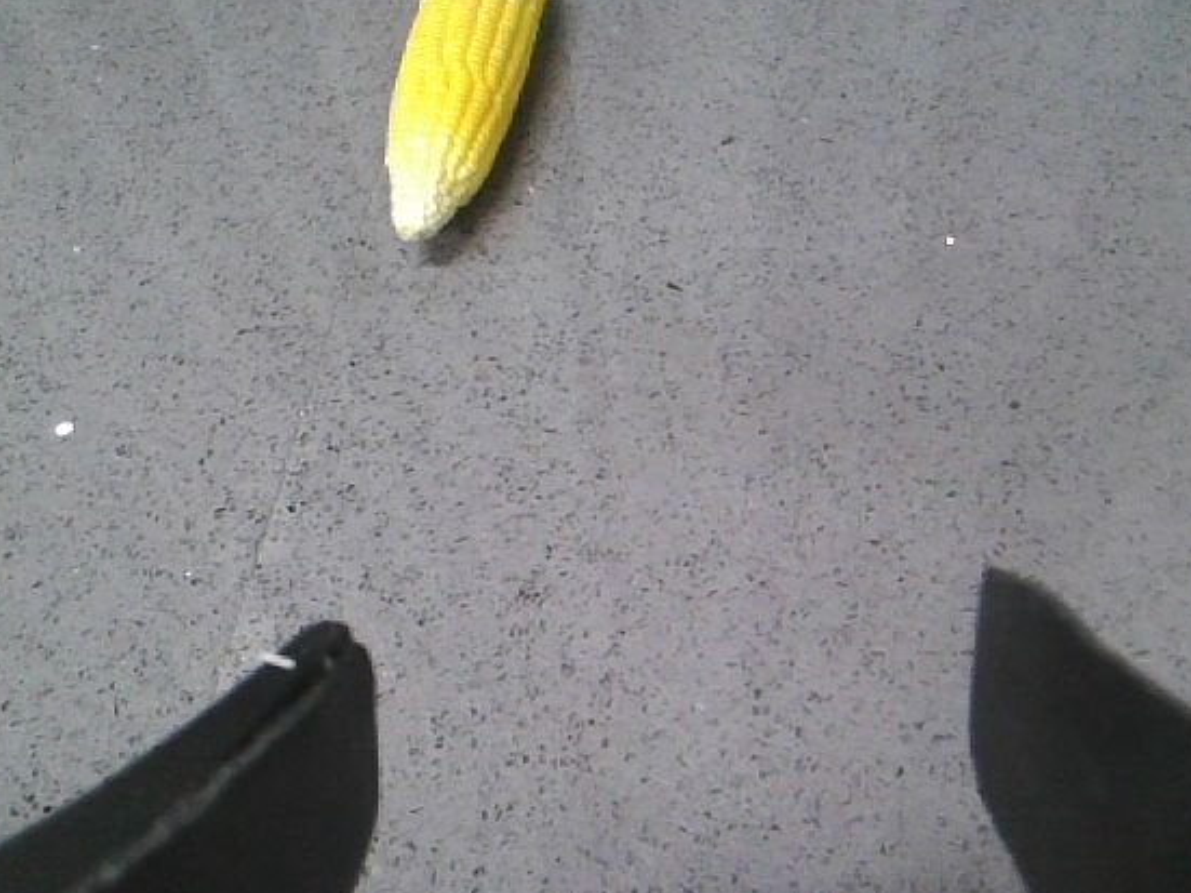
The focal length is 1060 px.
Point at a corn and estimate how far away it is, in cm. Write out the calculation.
Location: (472, 40)
Edge pixels: (400, 63), (515, 101)
Size in pixels = √((515 − 400)² + (101 − 63)²) = 121 px
True size ≈ 4.6 cm
Depth = focal length × true size ÷ size in pixels = 1060 × 4.6 ÷ 121 = 40.3 cm
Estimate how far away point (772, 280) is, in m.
0.390
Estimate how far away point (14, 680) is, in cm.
29.9
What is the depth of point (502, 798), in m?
0.273
